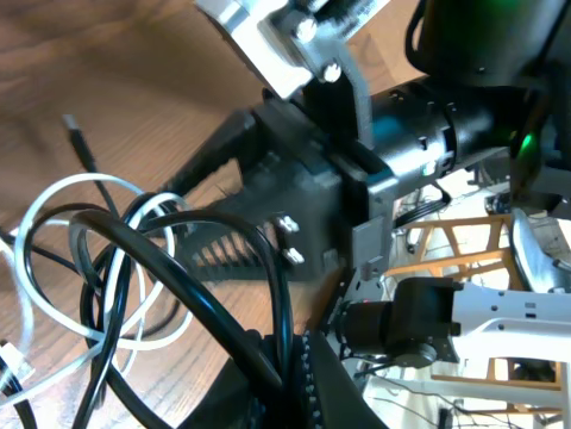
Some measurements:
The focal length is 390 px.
- Work out how far point (123, 185) is from the camera's viewpoint.
- Approx. 13.1 inches
- camera to point (4, 221) distance pls
- Approx. 10.8 inches
- Determine whether point (224, 242) is positioned farther from the camera than point (157, 165). (yes/no)
- No
- What's the distance to point (22, 291) from the camera position?
- Approx. 10.7 inches
- Estimate, in the real 3D scene, the distance from point (509, 228) to point (22, 291).
- Approx. 76.2 inches
- What's the z-distance of point (374, 296) from the camera?
- Approx. 21.6 inches
- What's the camera's distance to point (509, 228)?
- Approx. 69.8 inches
